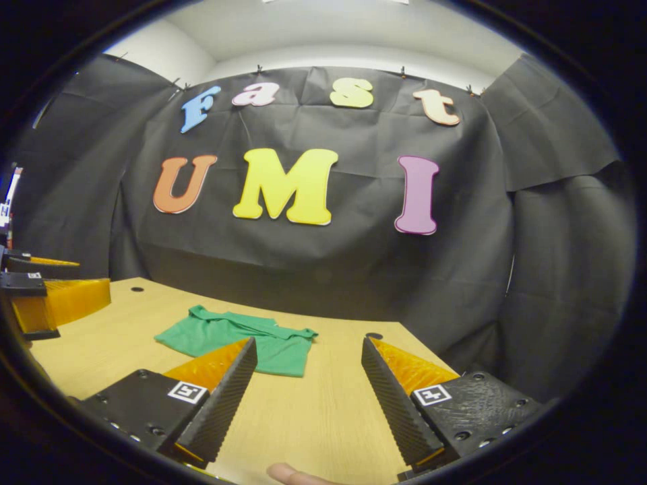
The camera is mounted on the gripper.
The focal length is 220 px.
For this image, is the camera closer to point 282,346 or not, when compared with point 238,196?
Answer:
Yes.
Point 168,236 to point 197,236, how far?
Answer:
~15.2 cm.
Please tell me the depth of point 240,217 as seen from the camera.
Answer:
~70.9 cm.
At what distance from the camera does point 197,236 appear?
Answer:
~70.3 cm.
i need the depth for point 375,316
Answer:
~73.2 cm.
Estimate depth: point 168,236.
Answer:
~70.5 cm.
